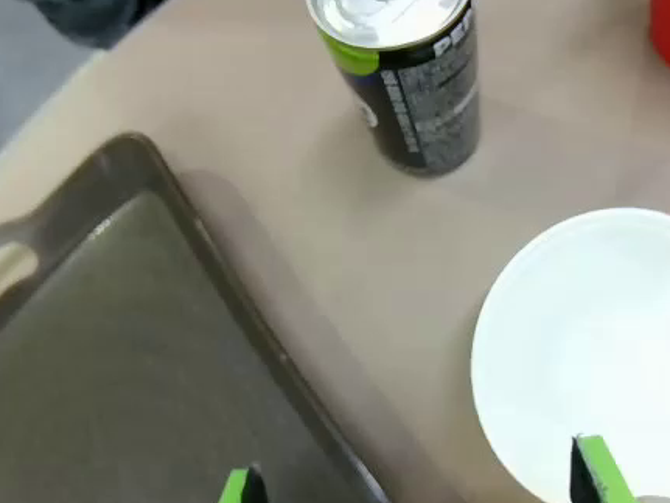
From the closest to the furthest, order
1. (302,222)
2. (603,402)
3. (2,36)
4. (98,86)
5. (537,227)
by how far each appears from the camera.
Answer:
(603,402), (537,227), (302,222), (98,86), (2,36)

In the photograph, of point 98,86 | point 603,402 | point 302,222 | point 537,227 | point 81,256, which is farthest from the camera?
point 98,86

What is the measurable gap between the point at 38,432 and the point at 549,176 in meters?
0.303

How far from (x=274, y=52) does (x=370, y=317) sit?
0.502 ft

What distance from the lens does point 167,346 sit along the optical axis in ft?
0.881

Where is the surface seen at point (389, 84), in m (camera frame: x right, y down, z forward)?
(0.016, -0.052, 0.170)

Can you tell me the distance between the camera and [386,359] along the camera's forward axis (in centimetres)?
24.3

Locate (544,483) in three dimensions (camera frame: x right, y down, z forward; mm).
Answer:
(70, 79, 170)

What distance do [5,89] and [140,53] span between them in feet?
5.488

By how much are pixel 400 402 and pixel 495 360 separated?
0.216ft

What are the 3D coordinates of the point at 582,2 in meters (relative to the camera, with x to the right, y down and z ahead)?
(0.126, -0.131, 0.254)

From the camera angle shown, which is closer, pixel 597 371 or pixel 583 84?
pixel 597 371

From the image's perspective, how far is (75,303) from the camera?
289 mm

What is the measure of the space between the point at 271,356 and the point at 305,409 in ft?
0.094

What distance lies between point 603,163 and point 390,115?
0.364 feet

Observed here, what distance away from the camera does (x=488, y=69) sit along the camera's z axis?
0.260 metres

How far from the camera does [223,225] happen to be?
27.8 centimetres

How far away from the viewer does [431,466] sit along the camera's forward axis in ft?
0.748

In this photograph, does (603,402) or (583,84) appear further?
(583,84)

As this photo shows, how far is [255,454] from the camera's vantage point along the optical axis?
0.245 metres

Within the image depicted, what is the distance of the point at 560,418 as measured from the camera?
17.5 cm

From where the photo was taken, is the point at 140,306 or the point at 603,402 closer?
the point at 603,402

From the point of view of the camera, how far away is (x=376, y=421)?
0.782ft
